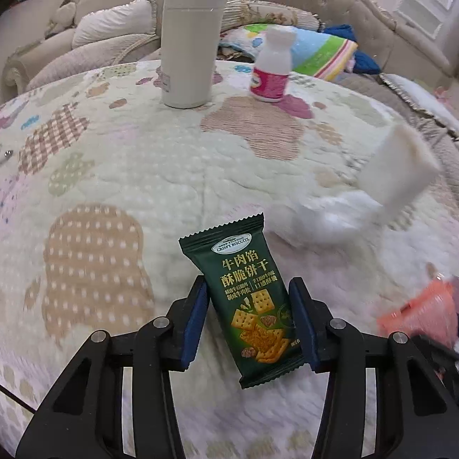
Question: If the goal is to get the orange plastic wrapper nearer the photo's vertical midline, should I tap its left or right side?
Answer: right

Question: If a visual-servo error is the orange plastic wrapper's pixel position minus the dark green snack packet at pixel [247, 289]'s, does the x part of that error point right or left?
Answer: right

